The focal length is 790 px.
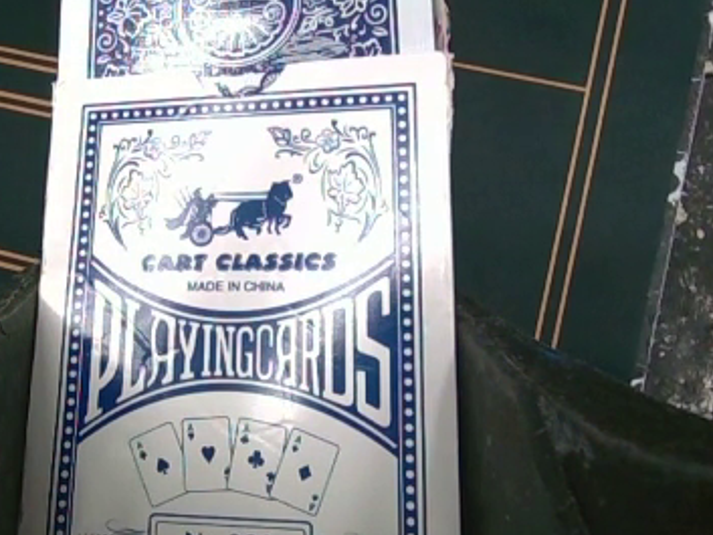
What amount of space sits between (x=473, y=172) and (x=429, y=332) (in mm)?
241

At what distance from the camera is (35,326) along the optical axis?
0.391ft

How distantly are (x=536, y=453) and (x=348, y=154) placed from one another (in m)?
0.087

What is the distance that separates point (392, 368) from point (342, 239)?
0.064ft

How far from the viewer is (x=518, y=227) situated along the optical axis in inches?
13.65

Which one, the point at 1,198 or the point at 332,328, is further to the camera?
the point at 1,198

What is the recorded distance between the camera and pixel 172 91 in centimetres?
12.3

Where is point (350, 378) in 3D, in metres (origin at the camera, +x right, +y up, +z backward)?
(-0.001, -0.013, -0.093)

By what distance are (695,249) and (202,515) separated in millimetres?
305

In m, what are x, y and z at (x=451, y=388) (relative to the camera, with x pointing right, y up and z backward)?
(0.013, -0.016, -0.113)

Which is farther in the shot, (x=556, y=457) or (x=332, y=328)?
(x=332, y=328)

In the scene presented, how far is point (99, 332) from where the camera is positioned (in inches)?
4.61

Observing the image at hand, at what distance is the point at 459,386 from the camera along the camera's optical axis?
0.376ft

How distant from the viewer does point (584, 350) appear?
13.68 inches

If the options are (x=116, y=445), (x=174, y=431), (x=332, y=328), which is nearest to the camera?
(x=116, y=445)

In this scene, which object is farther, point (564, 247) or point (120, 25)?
point (564, 247)

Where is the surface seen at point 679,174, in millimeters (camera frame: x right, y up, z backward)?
(134, 40, -349)

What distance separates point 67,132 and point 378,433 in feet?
0.344

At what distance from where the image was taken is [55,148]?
124mm

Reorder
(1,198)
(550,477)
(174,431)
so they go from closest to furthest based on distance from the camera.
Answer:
(550,477) → (174,431) → (1,198)

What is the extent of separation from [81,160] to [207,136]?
0.070 ft

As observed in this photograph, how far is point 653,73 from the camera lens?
13.71 inches

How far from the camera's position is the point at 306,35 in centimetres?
12.4
